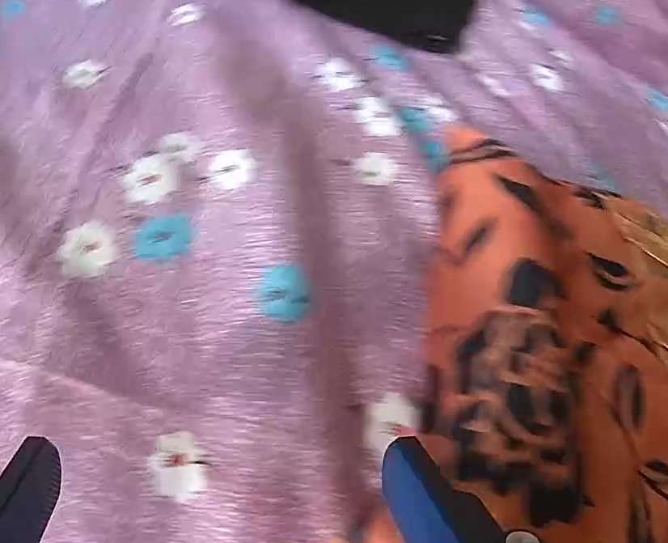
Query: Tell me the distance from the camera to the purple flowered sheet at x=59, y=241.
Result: 0.168 m
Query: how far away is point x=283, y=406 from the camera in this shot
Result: 0.152 m
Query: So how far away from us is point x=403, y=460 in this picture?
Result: 0.105 m
